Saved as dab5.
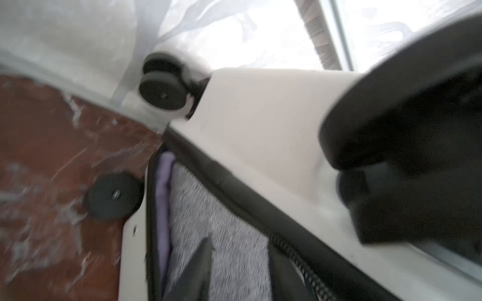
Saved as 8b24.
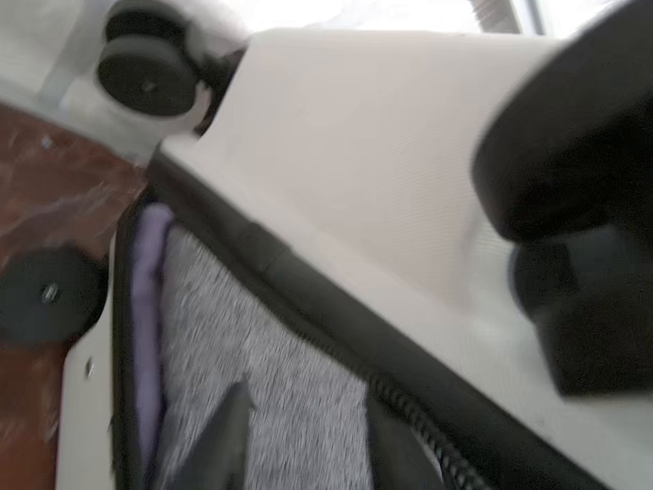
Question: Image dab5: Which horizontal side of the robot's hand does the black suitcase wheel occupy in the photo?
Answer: Left.

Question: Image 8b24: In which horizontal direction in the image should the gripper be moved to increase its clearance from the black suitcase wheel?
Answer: Right.

